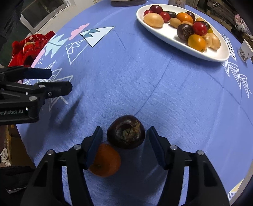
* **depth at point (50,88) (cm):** 7.9
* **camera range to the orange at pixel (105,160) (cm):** 9.5
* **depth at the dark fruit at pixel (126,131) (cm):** 11.1
